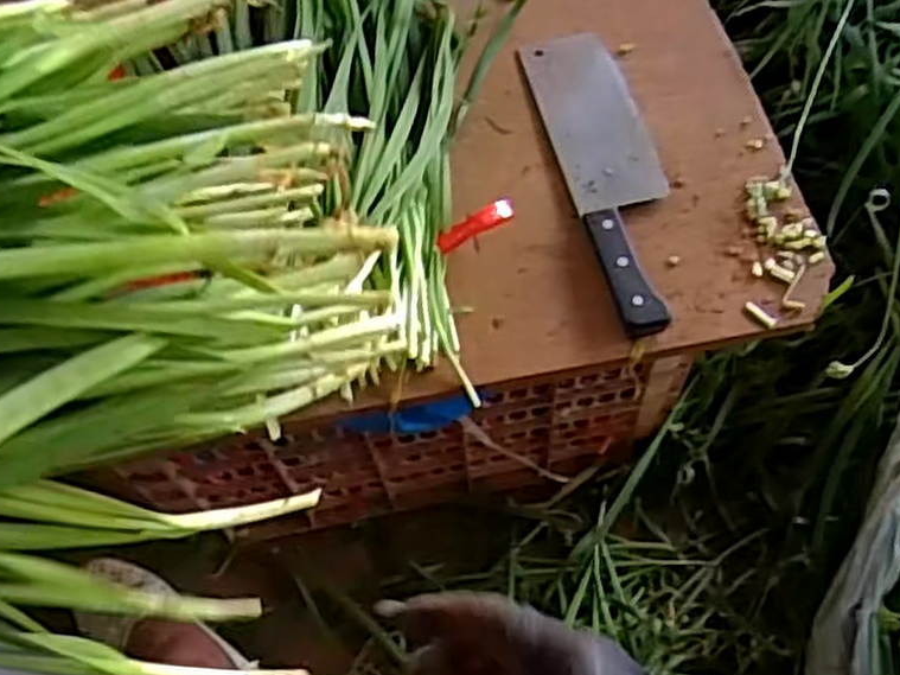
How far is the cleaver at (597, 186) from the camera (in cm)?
64.5
